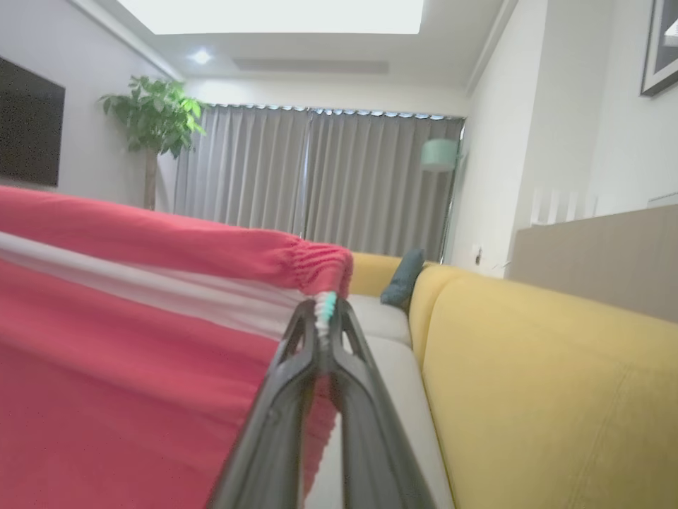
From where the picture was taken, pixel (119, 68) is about 288cm away.
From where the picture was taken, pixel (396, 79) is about 346cm away.
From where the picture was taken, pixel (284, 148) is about 371cm away.
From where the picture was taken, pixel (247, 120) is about 376cm away.
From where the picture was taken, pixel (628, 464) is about 30cm away.
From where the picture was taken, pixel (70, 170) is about 254cm away.
